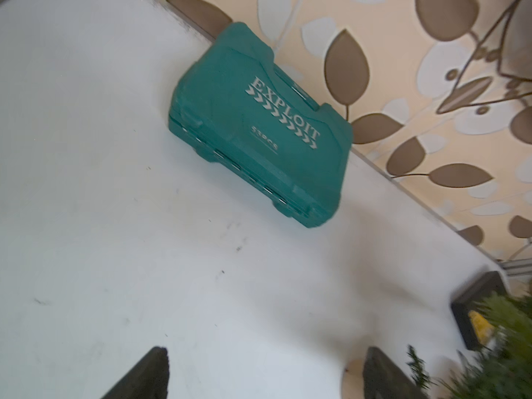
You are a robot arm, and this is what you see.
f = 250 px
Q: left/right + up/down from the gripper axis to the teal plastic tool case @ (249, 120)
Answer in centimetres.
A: left by 2.1 cm, up by 5.5 cm
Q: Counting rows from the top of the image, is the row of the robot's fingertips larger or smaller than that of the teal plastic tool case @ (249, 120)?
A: larger
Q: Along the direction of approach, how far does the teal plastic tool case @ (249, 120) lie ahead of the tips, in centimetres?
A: about 25.2 cm
